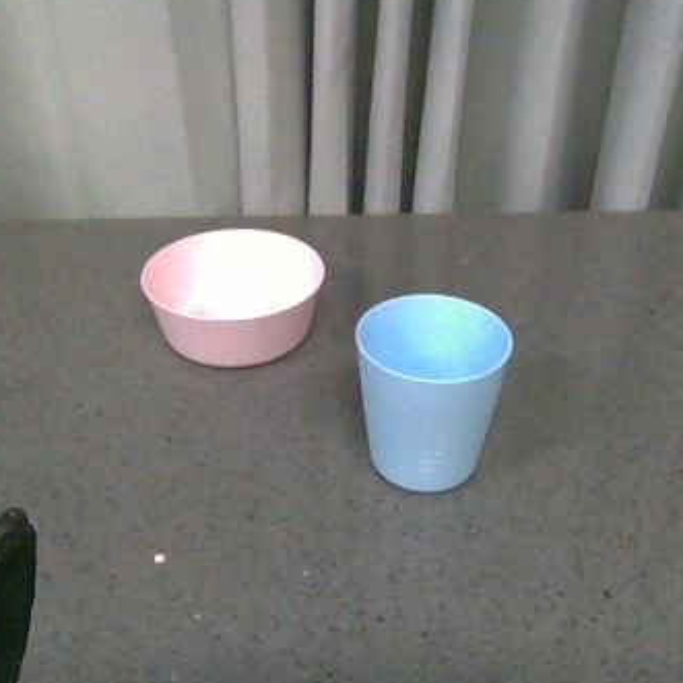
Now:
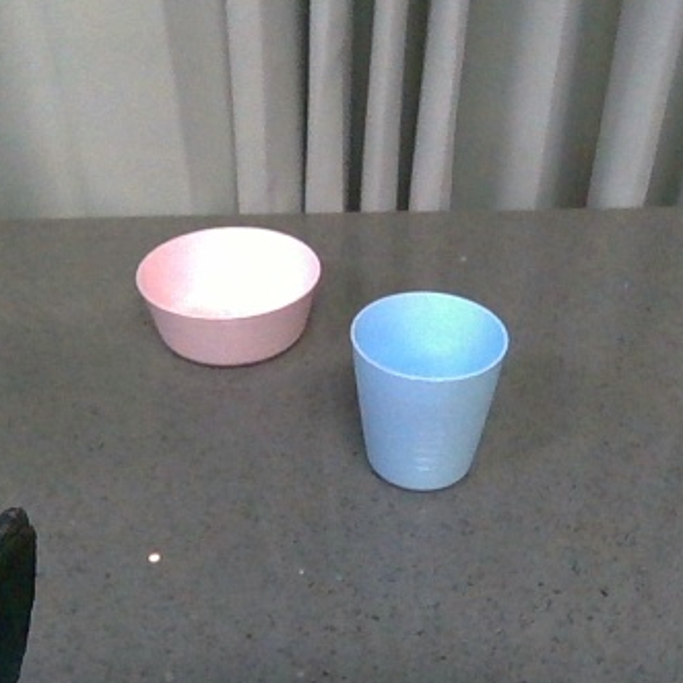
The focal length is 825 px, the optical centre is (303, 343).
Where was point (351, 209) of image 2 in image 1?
[355, 211]
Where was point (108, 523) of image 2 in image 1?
[113, 523]
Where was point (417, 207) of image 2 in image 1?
[421, 209]
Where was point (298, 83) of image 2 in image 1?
[302, 86]
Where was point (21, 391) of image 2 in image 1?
[26, 391]
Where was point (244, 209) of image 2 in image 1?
[248, 211]
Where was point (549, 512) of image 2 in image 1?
[553, 514]
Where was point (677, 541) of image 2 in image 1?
[681, 544]
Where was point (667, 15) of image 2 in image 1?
[670, 19]
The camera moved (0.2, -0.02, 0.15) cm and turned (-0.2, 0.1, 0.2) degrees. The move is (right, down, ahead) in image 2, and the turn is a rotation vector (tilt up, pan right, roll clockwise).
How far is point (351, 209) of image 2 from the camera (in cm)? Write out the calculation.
In image 1: (355, 211)
Lens distortion: small
Corrected for the turn = (355, 211) rotated by (0.2, -0.1, -0.2) degrees = (353, 208)
Disparity in x = 353 - 351 = 2 px, too small to triangulate
Estimated depth ~ 72.8 cm
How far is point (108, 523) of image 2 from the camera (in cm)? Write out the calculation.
In image 1: (113, 523)
Lens distortion: small
Corrected for the turn = (113, 523) rotated by (0.2, -0.1, -0.2) degrees = (112, 521)
Disparity in x = 112 - 108 = 4 px, too small to triangulate
Estimated depth ~ 41.4 cm
